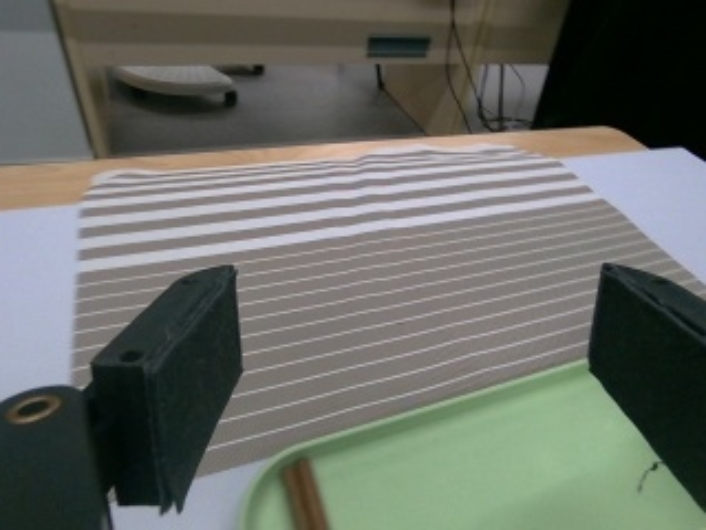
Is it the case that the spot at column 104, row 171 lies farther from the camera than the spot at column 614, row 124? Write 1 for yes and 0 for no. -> 0
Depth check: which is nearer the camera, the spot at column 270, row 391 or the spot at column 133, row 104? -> Looks like the spot at column 270, row 391.
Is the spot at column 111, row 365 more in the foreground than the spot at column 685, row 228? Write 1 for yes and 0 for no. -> 1
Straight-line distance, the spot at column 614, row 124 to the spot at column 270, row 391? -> They're about 1510 millimeters apart.
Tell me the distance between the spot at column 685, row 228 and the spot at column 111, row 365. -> ~505 millimeters
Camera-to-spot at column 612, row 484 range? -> About 237 millimeters from the camera.
